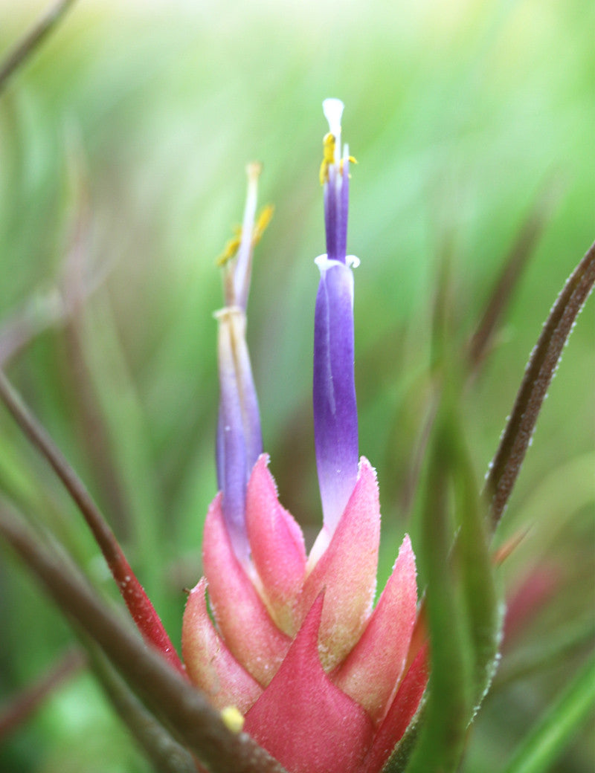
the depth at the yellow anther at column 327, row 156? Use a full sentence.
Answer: Seen from the camera, the yellow anther at column 327, row 156 lies at a depth of 0.105 metres.
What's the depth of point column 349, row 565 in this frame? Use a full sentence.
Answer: From the look of it, point column 349, row 565 is 0.098 metres from the camera.
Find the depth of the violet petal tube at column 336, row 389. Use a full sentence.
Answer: The depth of the violet petal tube at column 336, row 389 is 0.101 metres.
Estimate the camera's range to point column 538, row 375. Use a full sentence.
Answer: The distance from the camera to point column 538, row 375 is 0.093 metres.
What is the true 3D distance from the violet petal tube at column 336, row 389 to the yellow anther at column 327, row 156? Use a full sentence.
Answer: Between the violet petal tube at column 336, row 389 and the yellow anther at column 327, row 156, the distance is 0.021 metres.
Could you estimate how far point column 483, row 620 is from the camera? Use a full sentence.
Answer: The estimated depth of point column 483, row 620 from the camera is 0.086 metres.
